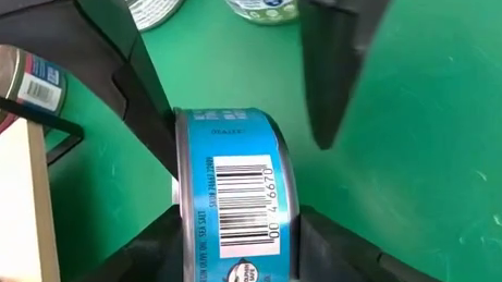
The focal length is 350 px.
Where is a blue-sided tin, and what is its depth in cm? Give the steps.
Pixel: (239, 205)
Endpoints: (183, 226), (297, 224)
Span in pixels = √((297 − 183)² + (226 − 224)²) = 114 px
Actual span ≈ 3.1 cm
Depth = focal length × actual span ÷ span in pixels = 350 × 3.1 ÷ 114 = 9.5 cm
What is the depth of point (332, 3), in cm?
9.5
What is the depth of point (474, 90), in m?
0.138
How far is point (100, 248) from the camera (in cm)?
22.9
